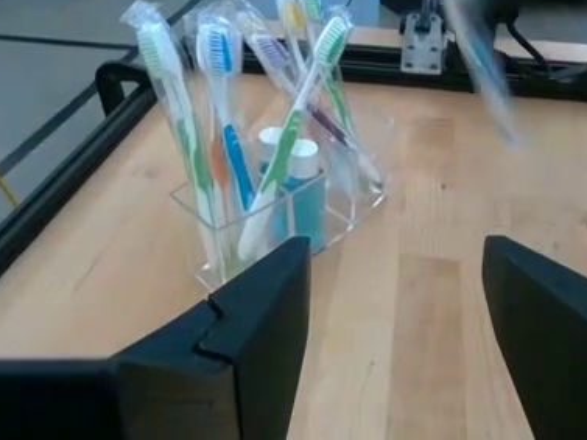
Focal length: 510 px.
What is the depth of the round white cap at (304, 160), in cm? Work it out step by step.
Physical span ≈ 2.8 cm
Endpoints: (304, 139), (304, 179)
Span in pixels = 179 - 139 = 40 px
Distance from the camera = focal length * physical span / span in pixels = 510 * 2.8 / 40 = 35.7 cm
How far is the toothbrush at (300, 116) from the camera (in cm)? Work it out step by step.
Physical span ≈ 17.3 cm
Endpoints: (241, 258), (341, 18)
Span in pixels = sqrt((341 - 241)^2 + (258 - 18)^2) = 260 px
Distance from the camera = focal length * physical span / span in pixels = 510 * 17.3 / 260 = 33.9 cm
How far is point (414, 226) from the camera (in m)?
0.432
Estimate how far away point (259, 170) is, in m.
0.347
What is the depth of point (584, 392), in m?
0.068
